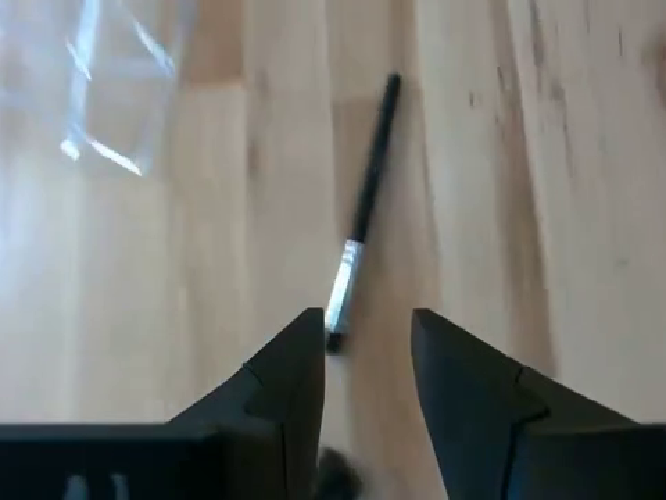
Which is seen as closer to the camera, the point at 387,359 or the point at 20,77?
the point at 387,359

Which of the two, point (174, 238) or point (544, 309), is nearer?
point (544, 309)

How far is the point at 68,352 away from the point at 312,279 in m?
0.13

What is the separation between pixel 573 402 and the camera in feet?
0.21

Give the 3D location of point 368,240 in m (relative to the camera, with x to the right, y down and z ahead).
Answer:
(0.016, -0.004, 0.208)

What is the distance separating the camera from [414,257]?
0.665 ft

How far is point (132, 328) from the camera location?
0.22m

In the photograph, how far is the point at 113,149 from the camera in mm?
245

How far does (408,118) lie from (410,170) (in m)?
0.03

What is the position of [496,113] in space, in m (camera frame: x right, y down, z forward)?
(0.076, -0.064, 0.209)

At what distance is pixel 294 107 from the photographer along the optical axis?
0.23m

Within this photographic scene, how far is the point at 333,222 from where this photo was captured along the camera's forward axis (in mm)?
213

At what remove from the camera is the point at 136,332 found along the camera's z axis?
22.0cm

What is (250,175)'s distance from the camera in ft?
0.74

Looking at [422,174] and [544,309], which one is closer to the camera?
[544,309]

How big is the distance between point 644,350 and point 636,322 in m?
0.01

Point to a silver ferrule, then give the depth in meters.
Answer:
(343, 281), 0.206 meters

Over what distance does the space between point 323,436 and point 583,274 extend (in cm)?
13.0
